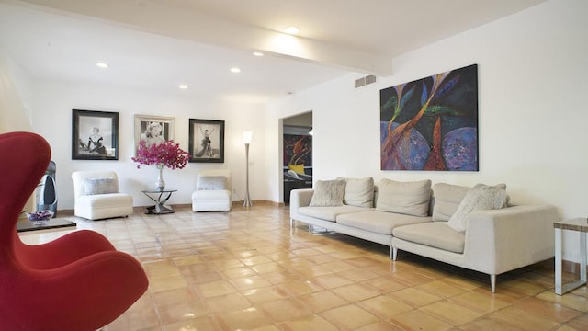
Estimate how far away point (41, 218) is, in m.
2.703
